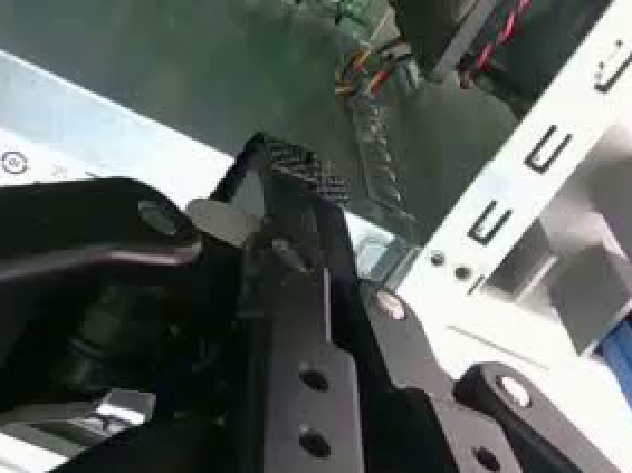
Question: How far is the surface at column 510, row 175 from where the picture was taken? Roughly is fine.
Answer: 21cm

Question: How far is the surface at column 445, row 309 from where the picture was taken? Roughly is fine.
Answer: 23cm

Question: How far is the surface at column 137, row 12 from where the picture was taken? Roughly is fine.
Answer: 26cm

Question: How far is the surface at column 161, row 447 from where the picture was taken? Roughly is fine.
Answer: 8cm

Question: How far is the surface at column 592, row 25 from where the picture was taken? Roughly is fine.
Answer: 19cm

